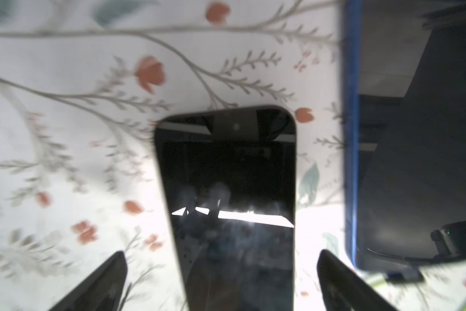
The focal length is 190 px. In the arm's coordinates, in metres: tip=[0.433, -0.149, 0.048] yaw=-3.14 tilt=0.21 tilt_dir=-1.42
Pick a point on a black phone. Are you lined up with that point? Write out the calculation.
Black phone: pixel (228, 202)
Going straight down, the gripper lands at: (221, 228)
Error right in the picture: about 0.004 m
Error up in the picture: about 0.017 m
Picture right, in the arm's axes = (cos(yaw), sin(yaw)) = (cos(-3.14), sin(-3.14)) = (-1.000, -0.002)
Picture up, in the arm's axes = (-sin(yaw), cos(yaw)) = (0.002, -1.000)
Move = error right * picture right + error up * picture up = 0.004 * (-1.000, -0.002) + 0.017 * (0.002, -1.000) = (-0.004, -0.017) m
Target = tip + move = (0.433, -0.149) + (-0.004, -0.017) = (0.429, -0.166) m
Length of the move = sqrt((-0.004)^2 + (-0.017)^2) = 0.017 m
Lined up (within 0.02 m)? 0.017 < 0.02, so yes
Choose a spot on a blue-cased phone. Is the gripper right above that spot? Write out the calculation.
Blue-cased phone: pixel (421, 157)
Going straight down, the gripper lands at: (221, 228)
Error right in the picture: about 0.098 m
Error up in the picture: about 0.046 m
Picture right, in the arm's axes = (cos(yaw), sin(yaw)) = (cos(-3.14), sin(-3.14)) = (-1.000, -0.002)
Picture up, in the arm's axes = (-sin(yaw), cos(yaw)) = (0.002, -1.000)
Move = error right * picture right + error up * picture up = 0.098 * (-1.000, -0.002) + 0.046 * (0.002, -1.000) = (-0.098, -0.046) m
Target = tip + move = (0.433, -0.149) + (-0.098, -0.046) = (0.335, -0.195) m
Length of the move = sqrt((-0.098)^2 + (-0.046)^2) = 0.108 m
Lined up (within 0.02 m)? 0.108 >= 0.02, so no
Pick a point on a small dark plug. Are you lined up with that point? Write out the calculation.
Small dark plug: pixel (400, 276)
Going straight down, the gripper lands at: (221, 228)
Error right in the picture: about 0.111 m
Error up in the picture: about -0.028 m
Picture right, in the arm's axes = (cos(yaw), sin(yaw)) = (cos(-3.14), sin(-3.14)) = (-1.000, -0.002)
Picture up, in the arm's axes = (-sin(yaw), cos(yaw)) = (0.002, -1.000)
Move = error right * picture right + error up * picture up = 0.111 * (-1.000, -0.002) + (-0.028) * (0.002, -1.000) = (-0.111, 0.028) m
Target = tip + move = (0.433, -0.149) + (-0.111, 0.028) = (0.322, -0.121) m
Length of the move = sqrt((-0.111)^2 + 0.028^2) = 0.114 m
Lined up (within 0.02 m)? 0.114 >= 0.02, so no
